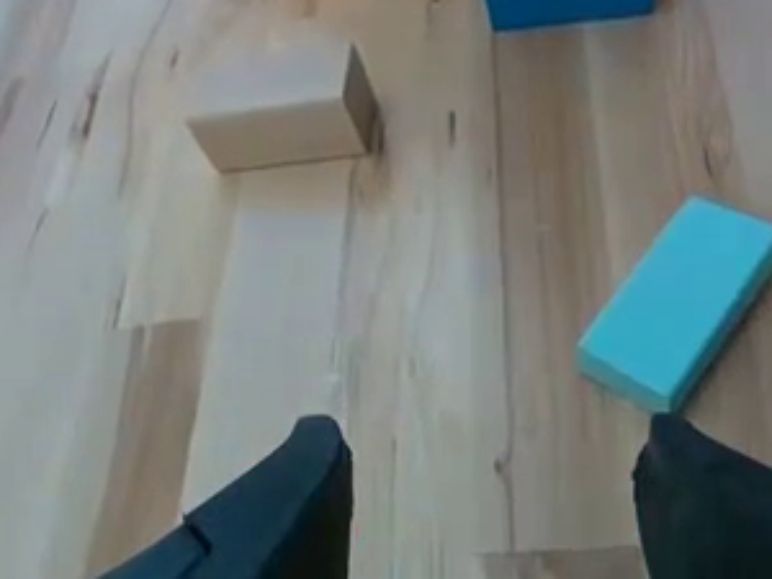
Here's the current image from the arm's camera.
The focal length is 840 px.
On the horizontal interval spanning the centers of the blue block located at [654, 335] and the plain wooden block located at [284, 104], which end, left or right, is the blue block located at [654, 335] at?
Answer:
right
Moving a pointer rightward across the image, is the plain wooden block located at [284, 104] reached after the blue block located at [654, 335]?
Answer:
no
